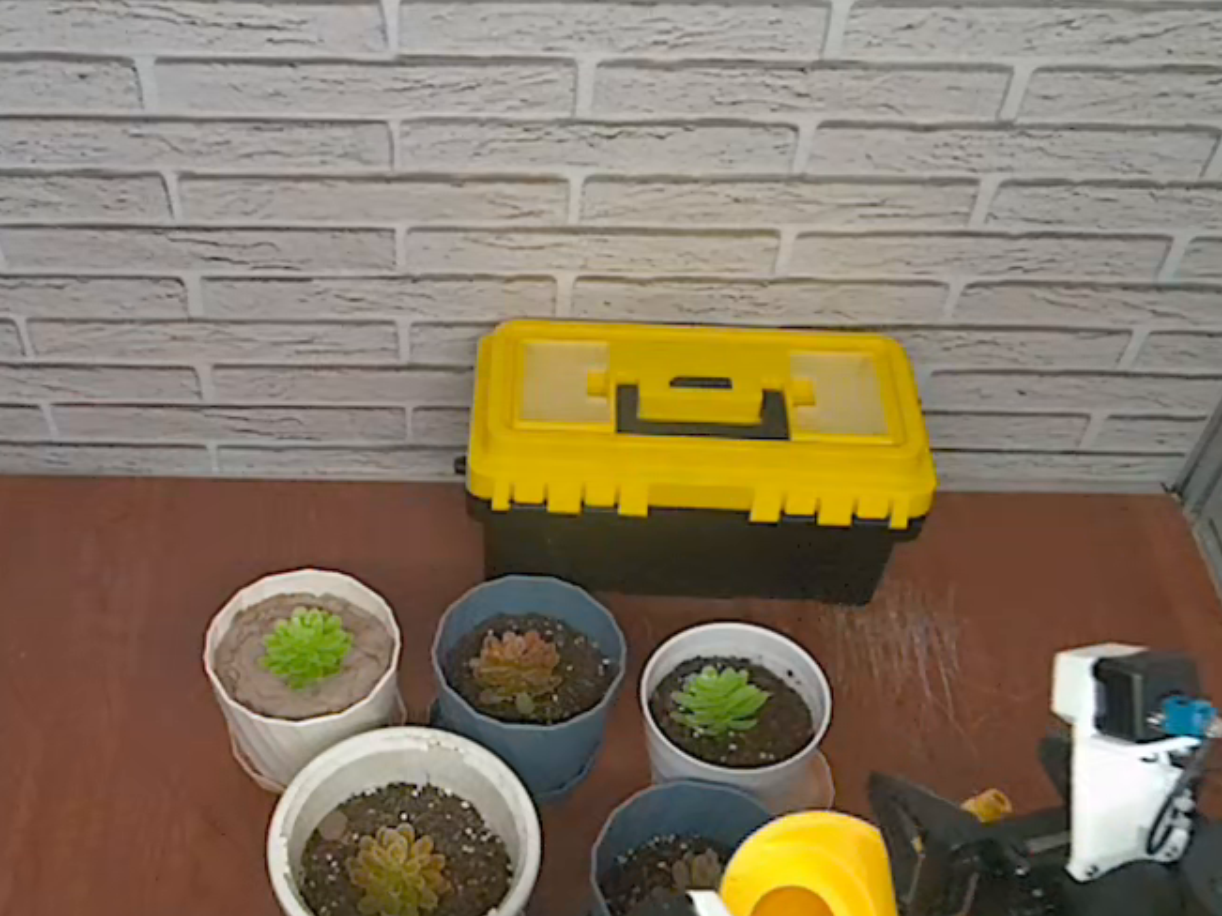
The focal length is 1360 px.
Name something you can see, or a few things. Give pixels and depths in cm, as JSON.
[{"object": "cream faceted pot clay soil", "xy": [299, 659], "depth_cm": 95.2}, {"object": "reddish succulent back blue pot", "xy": [515, 667], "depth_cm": 96.6}, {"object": "yellow black toolbox", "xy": [680, 460], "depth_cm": 101.9}, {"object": "green succulent small white pot", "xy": [716, 701], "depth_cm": 95.1}, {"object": "bright green succulent cream pot", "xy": [308, 646], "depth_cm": 95.3}]
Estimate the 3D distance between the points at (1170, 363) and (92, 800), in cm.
95.8
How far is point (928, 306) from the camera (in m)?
1.13
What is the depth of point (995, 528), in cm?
122.5
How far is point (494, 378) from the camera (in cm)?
106.4
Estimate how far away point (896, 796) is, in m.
0.60
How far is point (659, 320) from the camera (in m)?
1.12
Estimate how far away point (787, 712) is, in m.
0.97
